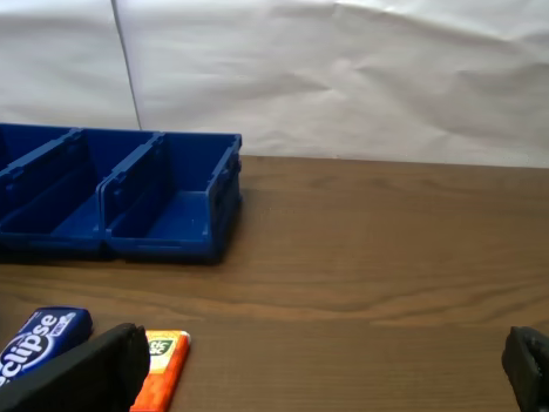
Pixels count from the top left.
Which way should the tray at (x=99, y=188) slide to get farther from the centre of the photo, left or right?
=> left
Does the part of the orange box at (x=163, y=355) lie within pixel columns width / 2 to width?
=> no
